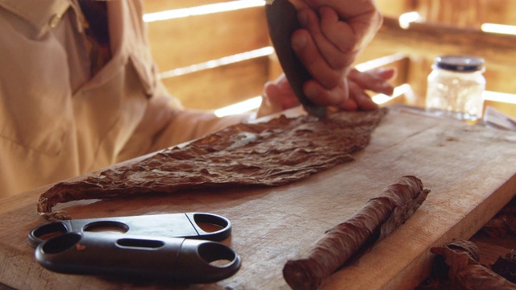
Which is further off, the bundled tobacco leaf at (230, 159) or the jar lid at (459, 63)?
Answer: The jar lid lies farther out.
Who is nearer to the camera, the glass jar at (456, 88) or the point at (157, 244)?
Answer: Looks like the point at (157, 244).
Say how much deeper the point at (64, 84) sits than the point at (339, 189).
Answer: The point at (64, 84) is 17.5 centimetres farther back.
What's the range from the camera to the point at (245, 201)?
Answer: It's 77.2 centimetres away.
